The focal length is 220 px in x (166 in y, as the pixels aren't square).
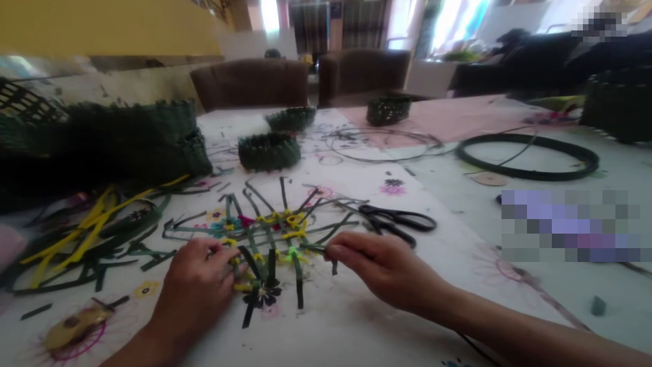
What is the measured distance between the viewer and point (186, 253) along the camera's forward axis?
22.5 centimetres

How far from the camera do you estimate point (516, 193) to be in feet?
1.38

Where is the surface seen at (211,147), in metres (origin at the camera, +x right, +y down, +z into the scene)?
(-0.406, -0.169, 0.729)

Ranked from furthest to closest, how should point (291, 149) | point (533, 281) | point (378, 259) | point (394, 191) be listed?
point (291, 149) → point (394, 191) → point (533, 281) → point (378, 259)

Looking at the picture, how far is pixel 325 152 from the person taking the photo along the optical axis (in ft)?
2.09

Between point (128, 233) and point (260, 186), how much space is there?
0.27 m

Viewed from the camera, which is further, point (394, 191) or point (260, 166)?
point (260, 166)

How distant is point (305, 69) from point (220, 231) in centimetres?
141.1

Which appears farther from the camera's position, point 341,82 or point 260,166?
point 341,82

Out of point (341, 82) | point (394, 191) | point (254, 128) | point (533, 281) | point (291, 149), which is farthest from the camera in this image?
point (341, 82)

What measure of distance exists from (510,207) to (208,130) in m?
1.02

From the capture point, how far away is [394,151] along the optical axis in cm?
64.5

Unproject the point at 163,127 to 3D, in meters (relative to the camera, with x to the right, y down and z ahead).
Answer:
(-0.303, -0.139, 0.379)

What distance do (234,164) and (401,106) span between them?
0.62 meters

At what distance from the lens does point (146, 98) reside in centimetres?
101.7

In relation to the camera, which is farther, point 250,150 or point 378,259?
point 250,150

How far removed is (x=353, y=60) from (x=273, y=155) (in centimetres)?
142.4

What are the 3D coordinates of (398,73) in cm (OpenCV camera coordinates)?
(52.5, -108.4, 172.0)

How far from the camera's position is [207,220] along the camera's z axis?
0.39 metres

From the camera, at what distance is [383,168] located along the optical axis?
0.56 meters

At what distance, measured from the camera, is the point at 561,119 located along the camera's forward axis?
81.5 centimetres

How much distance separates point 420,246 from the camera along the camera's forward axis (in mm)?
328

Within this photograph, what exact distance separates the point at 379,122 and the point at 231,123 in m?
0.62
